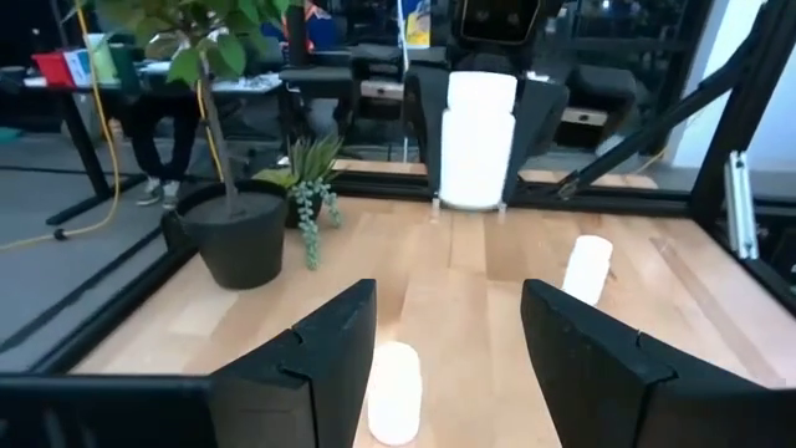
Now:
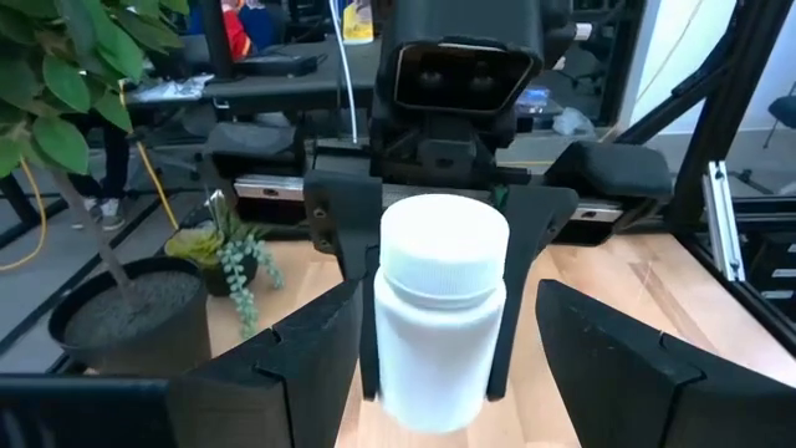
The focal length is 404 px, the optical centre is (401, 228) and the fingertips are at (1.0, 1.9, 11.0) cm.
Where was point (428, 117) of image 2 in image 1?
[480, 46]
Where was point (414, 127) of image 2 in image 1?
[471, 51]
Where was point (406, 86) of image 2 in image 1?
[468, 22]
